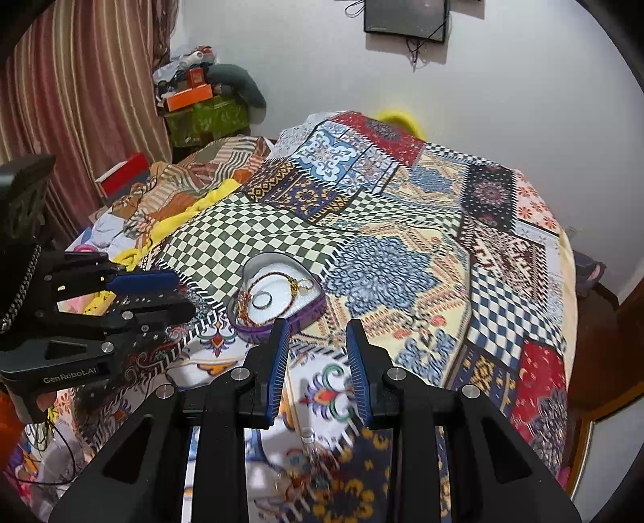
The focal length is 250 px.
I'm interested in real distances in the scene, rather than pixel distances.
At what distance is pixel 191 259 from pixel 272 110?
59.78 inches

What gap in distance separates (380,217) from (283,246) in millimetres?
179

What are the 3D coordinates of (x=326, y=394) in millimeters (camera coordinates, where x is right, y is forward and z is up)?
(10, 176, -100)

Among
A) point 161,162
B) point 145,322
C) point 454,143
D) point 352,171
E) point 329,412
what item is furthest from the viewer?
point 454,143

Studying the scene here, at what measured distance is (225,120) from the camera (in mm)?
1341

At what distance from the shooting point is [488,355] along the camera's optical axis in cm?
19.7

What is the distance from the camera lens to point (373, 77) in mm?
1001

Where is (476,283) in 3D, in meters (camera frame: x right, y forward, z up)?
(0.210, 0.270, -0.023)

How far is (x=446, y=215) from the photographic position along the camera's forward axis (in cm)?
37.0

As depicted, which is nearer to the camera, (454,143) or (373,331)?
(373,331)

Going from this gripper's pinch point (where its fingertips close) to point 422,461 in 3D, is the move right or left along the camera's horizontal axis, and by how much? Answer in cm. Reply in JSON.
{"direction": "right", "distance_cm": 2.6}

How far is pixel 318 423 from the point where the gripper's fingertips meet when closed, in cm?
8.8

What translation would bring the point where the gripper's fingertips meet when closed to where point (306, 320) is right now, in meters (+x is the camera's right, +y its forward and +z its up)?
(-0.008, 0.118, -0.019)

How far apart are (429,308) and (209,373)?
226 mm

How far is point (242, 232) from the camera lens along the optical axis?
0.351 metres

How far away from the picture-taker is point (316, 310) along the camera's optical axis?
0.249m

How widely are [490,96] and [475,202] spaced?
0.841 meters

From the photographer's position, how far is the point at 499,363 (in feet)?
0.632

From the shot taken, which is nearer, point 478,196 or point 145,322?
point 145,322

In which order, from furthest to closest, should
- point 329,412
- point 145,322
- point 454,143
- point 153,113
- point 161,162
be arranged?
point 153,113
point 454,143
point 161,162
point 329,412
point 145,322

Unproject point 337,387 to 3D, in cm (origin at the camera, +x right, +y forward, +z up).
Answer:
(1.8, 17.9, -9.5)

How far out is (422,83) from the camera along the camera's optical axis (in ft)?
2.949

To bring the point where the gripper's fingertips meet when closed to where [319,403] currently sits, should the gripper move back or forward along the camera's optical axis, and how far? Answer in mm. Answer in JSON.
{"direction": "forward", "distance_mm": 43}

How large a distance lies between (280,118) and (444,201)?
4.634 ft

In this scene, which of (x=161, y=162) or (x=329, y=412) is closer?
(x=329, y=412)

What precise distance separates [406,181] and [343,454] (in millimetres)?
539

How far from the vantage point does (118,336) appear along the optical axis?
0.100 metres
